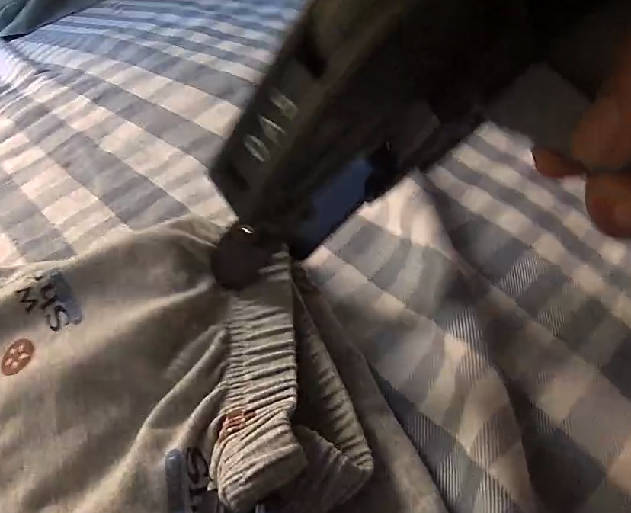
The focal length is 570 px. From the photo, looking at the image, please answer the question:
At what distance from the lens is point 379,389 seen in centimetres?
21.5

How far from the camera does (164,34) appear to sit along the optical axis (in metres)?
0.55

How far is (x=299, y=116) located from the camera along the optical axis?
12.7 cm

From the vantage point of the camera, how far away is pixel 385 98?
128 millimetres

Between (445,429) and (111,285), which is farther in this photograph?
(111,285)

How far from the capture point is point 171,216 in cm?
31.4

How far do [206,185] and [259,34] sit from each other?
0.25 metres

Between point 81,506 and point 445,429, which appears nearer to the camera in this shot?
point 81,506

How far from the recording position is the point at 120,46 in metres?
0.55

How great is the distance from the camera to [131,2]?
0.69 m

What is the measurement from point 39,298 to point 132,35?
457 millimetres

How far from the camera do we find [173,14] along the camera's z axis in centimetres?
60.5

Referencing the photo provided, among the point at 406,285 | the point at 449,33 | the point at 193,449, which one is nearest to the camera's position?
the point at 449,33

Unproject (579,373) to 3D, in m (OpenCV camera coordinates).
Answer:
(0.108, 0.042, 0.207)

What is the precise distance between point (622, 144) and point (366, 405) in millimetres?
126

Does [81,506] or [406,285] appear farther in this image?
[406,285]

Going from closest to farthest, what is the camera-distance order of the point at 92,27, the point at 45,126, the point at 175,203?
the point at 175,203 → the point at 45,126 → the point at 92,27

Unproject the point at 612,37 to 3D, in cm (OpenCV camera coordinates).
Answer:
(7.6, -5.9, 12.3)

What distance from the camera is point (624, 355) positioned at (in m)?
0.21

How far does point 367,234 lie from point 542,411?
0.12m

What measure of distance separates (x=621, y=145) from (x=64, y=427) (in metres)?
0.20

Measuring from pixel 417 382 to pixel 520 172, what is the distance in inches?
6.29

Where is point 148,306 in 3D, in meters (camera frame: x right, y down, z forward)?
(-0.062, 0.018, 0.204)
